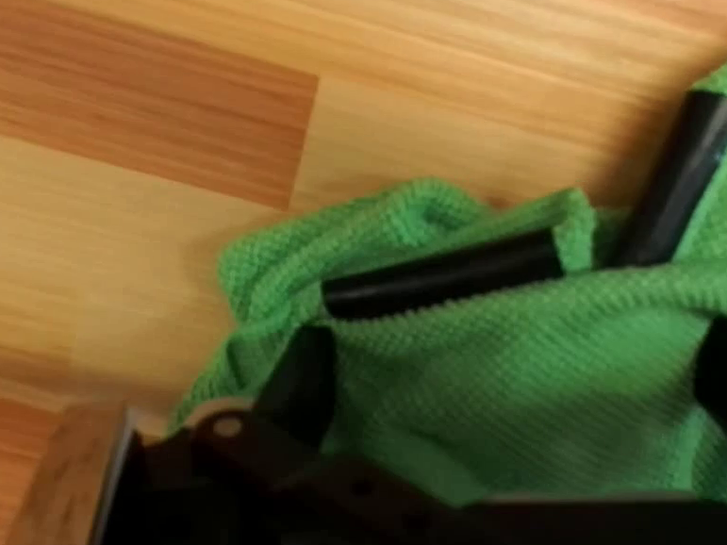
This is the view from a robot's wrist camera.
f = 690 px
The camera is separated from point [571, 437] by 0.147 meters.
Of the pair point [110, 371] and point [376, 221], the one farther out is point [110, 371].
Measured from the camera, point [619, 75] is 0.155 meters away.
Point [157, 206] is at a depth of 0.172 meters.
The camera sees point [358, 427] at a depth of 0.156 meters.
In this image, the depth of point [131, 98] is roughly 0.167 meters.
